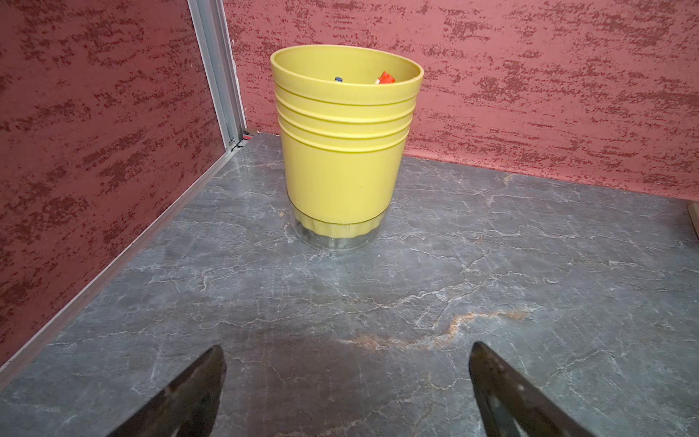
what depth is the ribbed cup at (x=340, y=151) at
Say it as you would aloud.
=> One hundred seventy-six millimetres.
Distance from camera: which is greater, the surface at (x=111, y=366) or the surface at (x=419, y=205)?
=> The surface at (x=419, y=205).
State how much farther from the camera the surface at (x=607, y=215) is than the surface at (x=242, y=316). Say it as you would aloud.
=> One hundred thirty-six millimetres.
